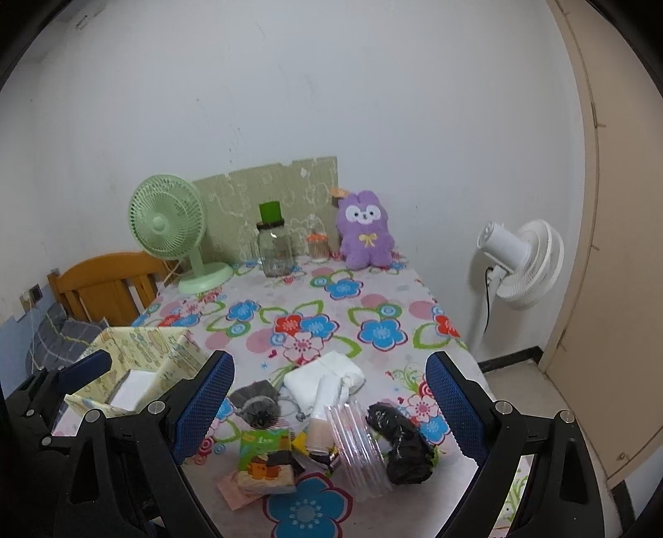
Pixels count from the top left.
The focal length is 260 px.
Output the position of the purple plush relative to the camera: x, y, z in cm, axes x right, y down, z forward. 9.2, -9.6, 60.8
I need the 3D location of the white floor fan in the camera's coordinate frame (x right, y down, z forward). What is it in cm? 56.0, -7.5, 55.5
